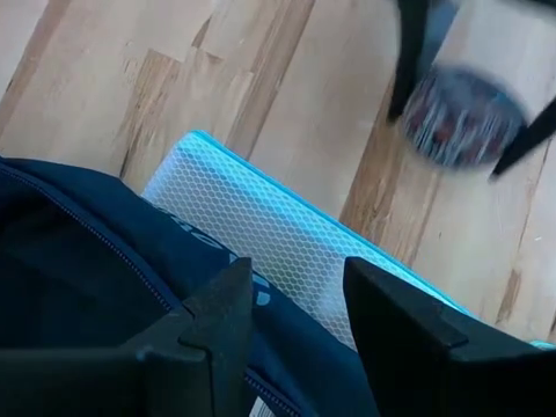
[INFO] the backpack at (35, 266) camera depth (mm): 210
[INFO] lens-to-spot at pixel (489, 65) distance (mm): 280
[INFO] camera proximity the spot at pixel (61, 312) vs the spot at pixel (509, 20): spot at pixel (61, 312)
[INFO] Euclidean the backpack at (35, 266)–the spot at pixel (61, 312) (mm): 30
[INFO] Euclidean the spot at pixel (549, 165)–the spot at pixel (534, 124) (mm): 122
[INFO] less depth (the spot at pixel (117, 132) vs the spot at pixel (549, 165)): spot at pixel (117, 132)
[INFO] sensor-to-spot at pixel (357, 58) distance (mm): 261
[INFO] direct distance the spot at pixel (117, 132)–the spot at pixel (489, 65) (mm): 267
